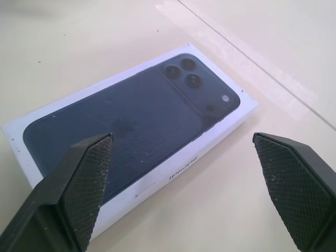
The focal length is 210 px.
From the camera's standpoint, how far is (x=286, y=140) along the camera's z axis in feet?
0.267

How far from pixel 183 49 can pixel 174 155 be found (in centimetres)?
12.0

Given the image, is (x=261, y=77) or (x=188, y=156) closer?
(x=188, y=156)

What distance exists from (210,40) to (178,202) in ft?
0.691

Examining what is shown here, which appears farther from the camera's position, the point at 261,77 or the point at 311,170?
the point at 261,77

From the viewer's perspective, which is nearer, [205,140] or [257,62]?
[205,140]

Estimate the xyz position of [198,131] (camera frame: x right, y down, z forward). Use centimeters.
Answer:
(2.5, 0.5, 16.0)

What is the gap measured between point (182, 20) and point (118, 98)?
0.184m

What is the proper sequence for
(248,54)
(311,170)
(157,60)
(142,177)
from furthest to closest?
(248,54) → (157,60) → (142,177) → (311,170)

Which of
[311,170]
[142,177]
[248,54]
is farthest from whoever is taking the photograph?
[248,54]

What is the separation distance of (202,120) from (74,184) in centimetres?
12.1

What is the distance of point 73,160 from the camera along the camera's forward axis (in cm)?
6.9

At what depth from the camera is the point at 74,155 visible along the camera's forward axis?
7.2cm

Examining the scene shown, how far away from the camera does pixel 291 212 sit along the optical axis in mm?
73

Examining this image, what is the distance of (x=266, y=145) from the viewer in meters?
0.091

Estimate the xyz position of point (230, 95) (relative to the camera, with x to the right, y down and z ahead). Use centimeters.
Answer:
(5.9, -2.7, 18.6)

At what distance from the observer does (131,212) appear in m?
0.142

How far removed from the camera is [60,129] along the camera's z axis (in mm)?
144

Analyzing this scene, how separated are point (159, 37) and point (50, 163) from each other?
19.7 cm

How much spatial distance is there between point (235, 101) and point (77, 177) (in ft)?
0.506

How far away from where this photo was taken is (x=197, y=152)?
15.4 centimetres

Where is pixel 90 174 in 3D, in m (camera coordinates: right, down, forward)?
(-0.027, 0.018, 0.074)

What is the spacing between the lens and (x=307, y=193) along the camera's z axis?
65mm
